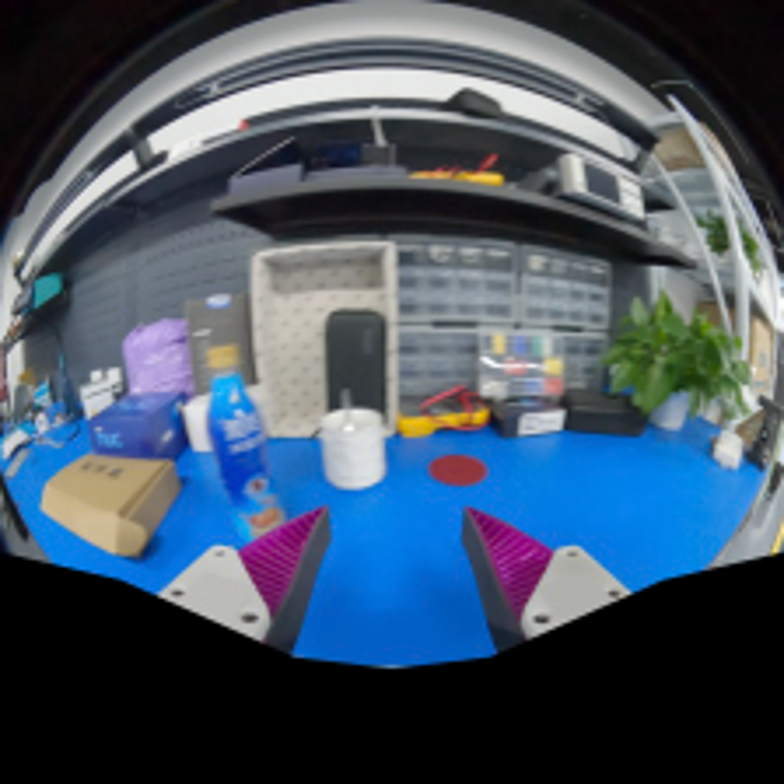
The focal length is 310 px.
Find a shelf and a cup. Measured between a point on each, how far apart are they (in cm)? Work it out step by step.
Shelf: at (421, 204), depth ≈ 51.9 cm
Cup: at (351, 449), depth ≈ 38.5 cm
Offset across the image ≈ 45.3 cm
Depth offset = 51.9 − 38.5 = 13.4 cm
Total distance = √(offset across the image² + depth offset²) = √(45.3² + 13.4²) = 47.2 cm
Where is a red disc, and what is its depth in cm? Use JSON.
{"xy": [456, 463], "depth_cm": 46.8}
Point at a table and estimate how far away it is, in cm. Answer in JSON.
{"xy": [526, 491], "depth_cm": 39.0}
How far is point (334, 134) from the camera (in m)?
0.456
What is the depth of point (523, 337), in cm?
59.0
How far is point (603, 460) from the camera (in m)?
0.444
